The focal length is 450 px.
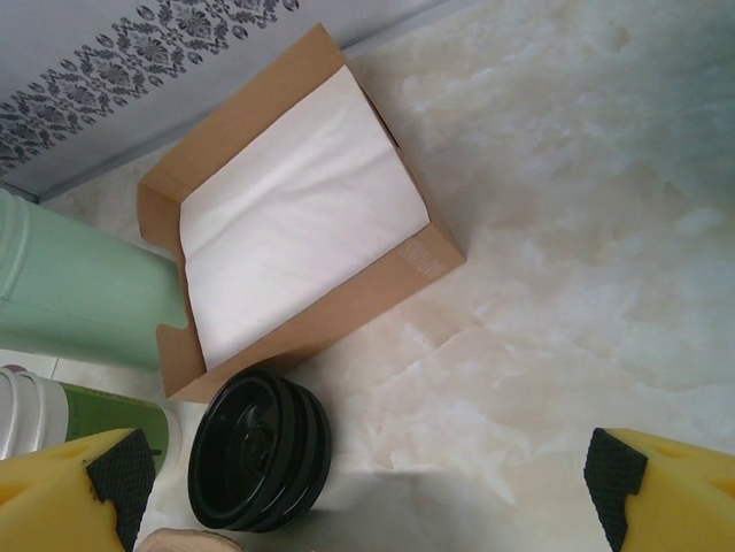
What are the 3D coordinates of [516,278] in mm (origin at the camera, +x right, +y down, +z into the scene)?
(86, -1, 261)

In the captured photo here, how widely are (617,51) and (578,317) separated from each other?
0.170 meters

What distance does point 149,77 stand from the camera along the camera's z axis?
0.468 metres

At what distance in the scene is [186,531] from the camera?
261 millimetres

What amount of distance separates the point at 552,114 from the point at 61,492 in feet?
0.993

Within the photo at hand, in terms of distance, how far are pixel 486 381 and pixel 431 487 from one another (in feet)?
0.216

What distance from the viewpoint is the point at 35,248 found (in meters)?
0.287

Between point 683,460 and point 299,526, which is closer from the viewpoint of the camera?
point 683,460

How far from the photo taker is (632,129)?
25.5cm

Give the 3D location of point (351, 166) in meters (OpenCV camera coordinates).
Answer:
(-0.011, -0.083, 0.329)

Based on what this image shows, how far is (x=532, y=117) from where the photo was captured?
0.289 meters

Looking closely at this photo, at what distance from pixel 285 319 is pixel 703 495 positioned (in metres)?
0.273

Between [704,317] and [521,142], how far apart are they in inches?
5.67

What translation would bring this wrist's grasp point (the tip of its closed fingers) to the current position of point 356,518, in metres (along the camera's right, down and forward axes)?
(-0.007, 0.104, 0.170)

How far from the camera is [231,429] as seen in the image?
301 millimetres

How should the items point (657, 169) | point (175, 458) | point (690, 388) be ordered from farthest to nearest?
1. point (175, 458)
2. point (657, 169)
3. point (690, 388)

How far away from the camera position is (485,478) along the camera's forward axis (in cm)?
23.6

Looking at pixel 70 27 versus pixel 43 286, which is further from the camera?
pixel 70 27

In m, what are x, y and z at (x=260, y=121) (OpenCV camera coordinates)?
(-0.092, -0.136, 0.384)

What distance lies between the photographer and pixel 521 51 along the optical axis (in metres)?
0.309

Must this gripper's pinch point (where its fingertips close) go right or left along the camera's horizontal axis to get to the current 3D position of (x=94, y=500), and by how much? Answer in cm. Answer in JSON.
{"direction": "left", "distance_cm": 4.7}

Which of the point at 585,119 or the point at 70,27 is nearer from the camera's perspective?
the point at 585,119

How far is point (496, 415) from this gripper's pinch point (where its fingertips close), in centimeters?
17.0

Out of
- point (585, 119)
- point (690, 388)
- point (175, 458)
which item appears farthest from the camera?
point (175, 458)

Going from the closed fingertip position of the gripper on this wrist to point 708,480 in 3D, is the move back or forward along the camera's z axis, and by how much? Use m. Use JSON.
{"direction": "back", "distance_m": 0.025}

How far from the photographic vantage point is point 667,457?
0.247 feet
